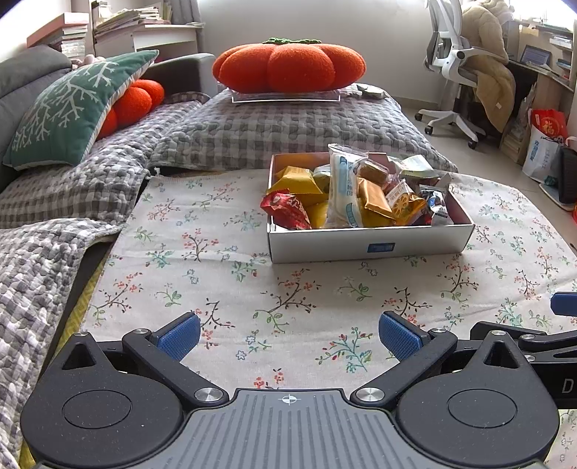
From the lens, the spot at pixel (183, 194) is about 0.418 meters away.
The image puts the spot at pixel (225, 66) at a depth of 0.509 meters.
Of the spot at pixel (56, 262) and the spot at pixel (142, 192), the one sitting further away is the spot at pixel (142, 192).
